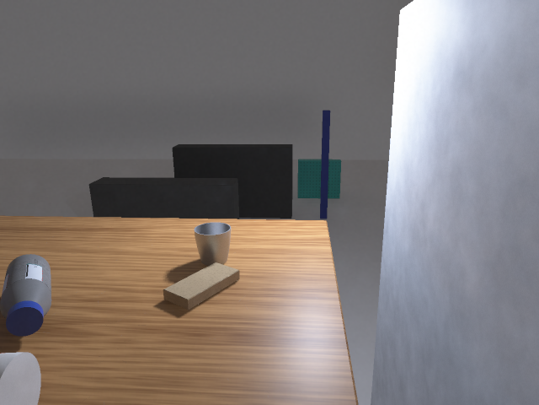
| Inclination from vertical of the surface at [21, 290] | 68° |
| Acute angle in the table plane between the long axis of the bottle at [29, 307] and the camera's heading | 28° |
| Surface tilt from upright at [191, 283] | 90° |
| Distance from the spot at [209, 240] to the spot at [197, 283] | 7 cm |
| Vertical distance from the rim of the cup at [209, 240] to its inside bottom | 4 cm |
